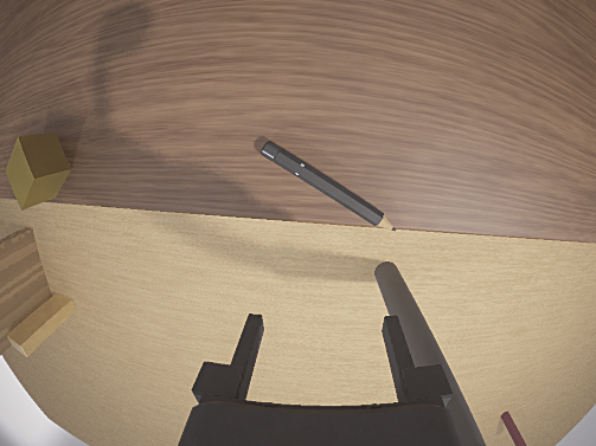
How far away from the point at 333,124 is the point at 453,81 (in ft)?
0.283

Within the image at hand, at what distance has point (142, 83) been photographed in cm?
15.2

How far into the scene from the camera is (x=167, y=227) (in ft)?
3.172

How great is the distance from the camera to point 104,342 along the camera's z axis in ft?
4.118

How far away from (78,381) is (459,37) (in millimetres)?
2905

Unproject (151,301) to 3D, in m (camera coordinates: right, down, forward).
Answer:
(-0.686, 0.358, 1.093)

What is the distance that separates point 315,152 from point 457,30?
0.132 meters

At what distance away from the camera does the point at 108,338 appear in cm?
123.7

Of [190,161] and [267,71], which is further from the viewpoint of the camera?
[190,161]

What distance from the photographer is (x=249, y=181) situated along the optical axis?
169 millimetres

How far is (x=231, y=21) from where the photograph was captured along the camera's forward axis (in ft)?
0.449

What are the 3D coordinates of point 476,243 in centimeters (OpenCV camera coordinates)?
(69.5, 8.1, 89.0)

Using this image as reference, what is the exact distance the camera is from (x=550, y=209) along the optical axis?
0.509 ft

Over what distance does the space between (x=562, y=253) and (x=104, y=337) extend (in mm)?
2555

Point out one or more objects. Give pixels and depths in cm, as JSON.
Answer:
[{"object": "block", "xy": [37, 168], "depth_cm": 14.0}, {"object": "pencil", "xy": [325, 185], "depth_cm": 15.7}]

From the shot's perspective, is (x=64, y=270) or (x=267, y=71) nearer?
(x=267, y=71)

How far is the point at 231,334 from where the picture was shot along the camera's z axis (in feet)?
3.627

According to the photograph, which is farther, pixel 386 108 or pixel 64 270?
pixel 64 270
